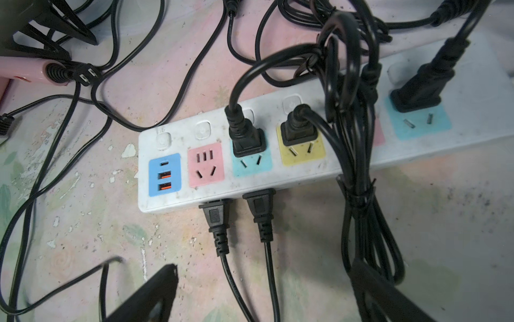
Input: Which would survive longer if the image were gradually cropped from the right: the black plug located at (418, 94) or the white power strip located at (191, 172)?
Options: the white power strip | the black plug
Output: the white power strip
Input: If this picture were rotated 180 degrees, would the black plug end up to the right or left of the white power strip?
Options: left | right
Output: left
Input: In image coordinates where y increases downward, which object has the bigger y value: the white power strip or the black plug?
Options: the white power strip | the black plug
Output: the white power strip
Input: If the screen darkens row by row starting at the bottom, which of the black plug or the white power strip goes dark first?
Options: the white power strip | the black plug
Output: the white power strip
